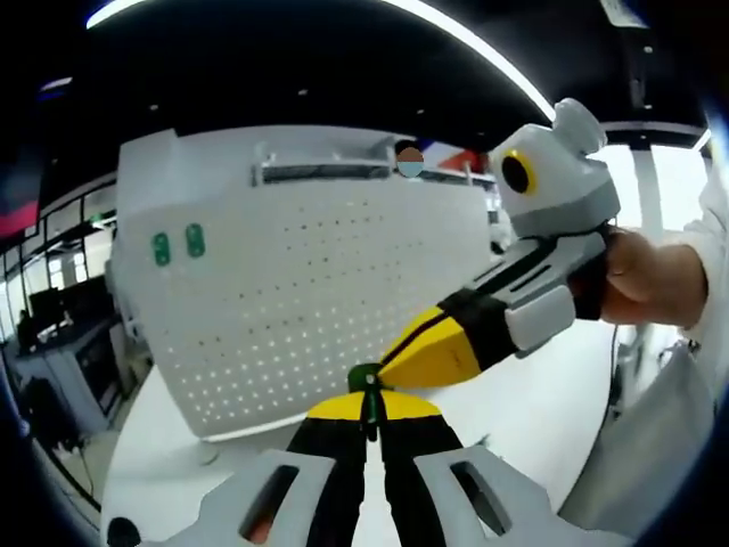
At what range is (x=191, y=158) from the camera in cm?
193.1

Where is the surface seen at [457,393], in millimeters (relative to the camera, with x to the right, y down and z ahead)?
(157, 203, 373)

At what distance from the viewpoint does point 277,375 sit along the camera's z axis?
329mm

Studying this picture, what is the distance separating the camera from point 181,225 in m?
0.241

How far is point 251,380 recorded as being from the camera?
0.309 m

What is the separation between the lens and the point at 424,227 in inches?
17.11

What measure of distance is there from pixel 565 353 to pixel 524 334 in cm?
49.4

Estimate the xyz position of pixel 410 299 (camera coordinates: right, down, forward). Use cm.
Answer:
(7.7, 3.8, 43.6)

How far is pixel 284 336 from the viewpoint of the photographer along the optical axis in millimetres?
330

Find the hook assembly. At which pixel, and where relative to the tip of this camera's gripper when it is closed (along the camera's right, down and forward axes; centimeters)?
(365,377), offset (0.1, 0.2, -0.4)

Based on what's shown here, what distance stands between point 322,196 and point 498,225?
442.8 centimetres

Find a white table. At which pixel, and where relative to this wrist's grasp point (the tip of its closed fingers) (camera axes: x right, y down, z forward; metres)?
(535, 410), offset (0.269, 0.159, 0.148)

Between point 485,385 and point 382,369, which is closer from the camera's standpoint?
point 382,369

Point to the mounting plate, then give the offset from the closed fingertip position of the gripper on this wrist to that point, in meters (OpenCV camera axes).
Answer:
[330,285], offset (-0.053, -0.040, 0.233)

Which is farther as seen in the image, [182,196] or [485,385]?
[182,196]

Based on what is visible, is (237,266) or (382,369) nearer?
(382,369)

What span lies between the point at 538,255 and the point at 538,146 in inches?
2.44

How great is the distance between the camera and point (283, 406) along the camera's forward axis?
0.336 m

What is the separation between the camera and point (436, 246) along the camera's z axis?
455 mm

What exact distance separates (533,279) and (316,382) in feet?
1.171
